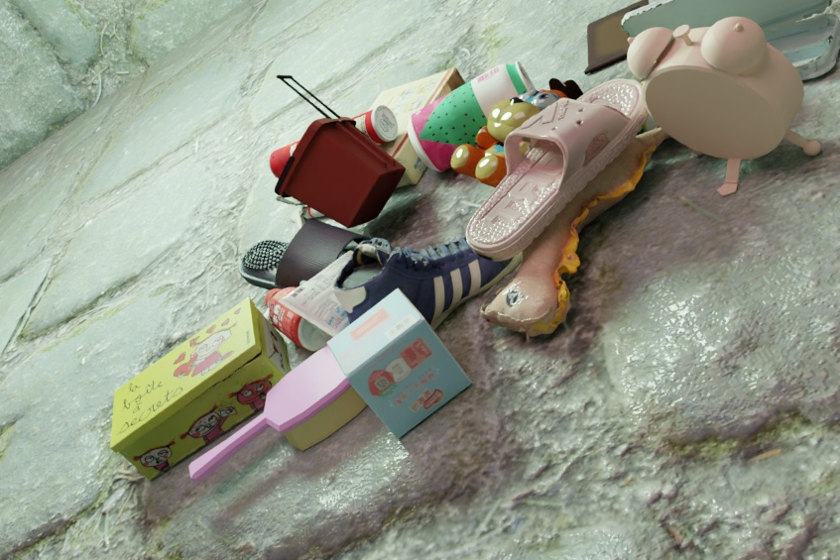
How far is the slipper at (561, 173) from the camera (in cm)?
91.7
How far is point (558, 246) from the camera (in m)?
0.878
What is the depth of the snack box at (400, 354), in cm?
89.0
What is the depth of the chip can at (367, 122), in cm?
133.5
